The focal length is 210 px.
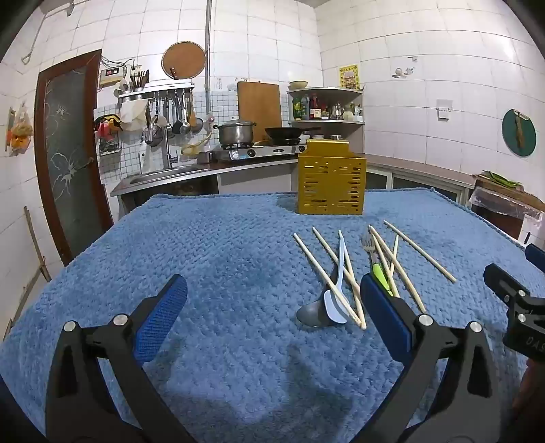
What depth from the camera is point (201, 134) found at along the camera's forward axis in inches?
59.64

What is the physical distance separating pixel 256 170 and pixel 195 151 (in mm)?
570

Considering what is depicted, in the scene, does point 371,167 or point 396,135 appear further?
point 396,135

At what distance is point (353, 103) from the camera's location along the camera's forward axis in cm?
174.1

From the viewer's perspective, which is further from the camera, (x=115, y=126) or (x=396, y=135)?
(x=396, y=135)

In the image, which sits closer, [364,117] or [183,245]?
[183,245]

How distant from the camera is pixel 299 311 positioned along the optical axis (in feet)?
0.651

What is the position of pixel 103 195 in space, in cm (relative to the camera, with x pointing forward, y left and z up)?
(120.5, 127.6, 16.2)

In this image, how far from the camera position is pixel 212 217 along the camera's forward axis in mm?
460

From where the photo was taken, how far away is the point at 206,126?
150.0 centimetres

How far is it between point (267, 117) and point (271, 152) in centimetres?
63.9

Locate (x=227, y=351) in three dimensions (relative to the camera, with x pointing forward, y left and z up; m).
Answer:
(0.161, 0.041, -0.123)

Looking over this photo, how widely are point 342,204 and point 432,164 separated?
1500mm

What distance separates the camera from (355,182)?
0.427m

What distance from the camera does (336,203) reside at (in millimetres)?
447

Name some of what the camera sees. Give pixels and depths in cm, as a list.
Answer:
- blue textured towel [204, 245]: 34.4 cm
- pale blue spoon [335, 308]: 19.5 cm
- yellow slotted utensil holder [331, 179]: 43.0 cm
- dark metal spoon [308, 315]: 19.0 cm
- green-handled fork [378, 269]: 24.8 cm

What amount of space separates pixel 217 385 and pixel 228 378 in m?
0.012

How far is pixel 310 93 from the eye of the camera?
1.733 metres
